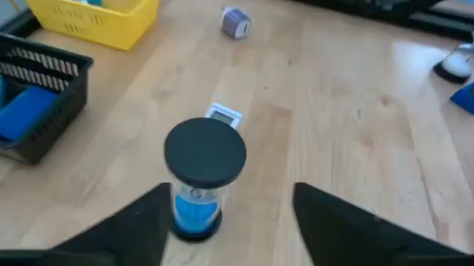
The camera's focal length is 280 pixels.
If this scene were split into depth-ordered layers for compositing, would the layer for the dark round cap at [206, 153] sit below the layer for the blue block at [18, 116]? Format: JSON
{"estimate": "no"}

Which sits closer to the frame's right border: the blue block at [18, 116] or the dark round cap at [206, 153]? Format: JSON
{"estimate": "the dark round cap"}

Which way would a fan aimed from the blue block at [18, 116] at the dark round cap at [206, 153] push the air, left or right as seen by the camera? Format: JSON
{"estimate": "right"}

A robot reported the dark round cap at [206, 153] as the less distant object compared with the blue block at [18, 116]. Was that report accurate? Format: JSON
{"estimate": "yes"}

